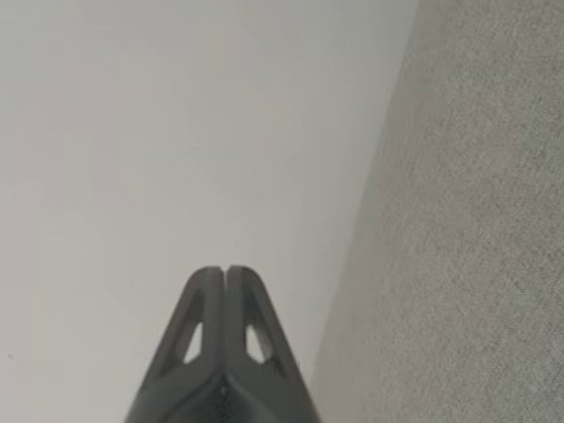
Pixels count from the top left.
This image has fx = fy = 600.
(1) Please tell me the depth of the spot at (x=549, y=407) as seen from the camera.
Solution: Maybe 19.3 centimetres.
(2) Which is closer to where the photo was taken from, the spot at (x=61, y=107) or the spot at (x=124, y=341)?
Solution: Pretty sure it's the spot at (x=61, y=107).
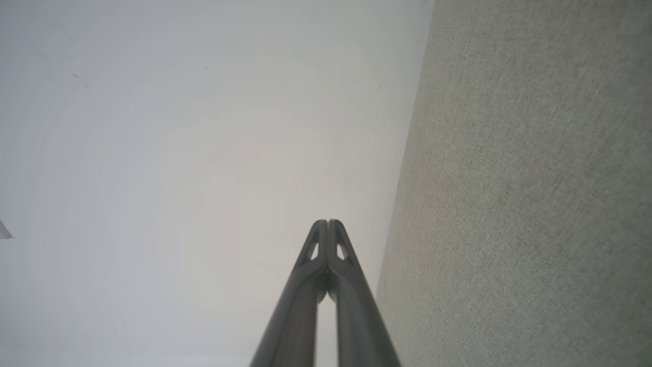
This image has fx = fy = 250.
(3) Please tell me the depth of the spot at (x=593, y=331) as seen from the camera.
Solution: Maybe 10.8 centimetres.
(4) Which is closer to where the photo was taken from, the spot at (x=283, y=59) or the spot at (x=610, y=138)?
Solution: Pretty sure it's the spot at (x=610, y=138).
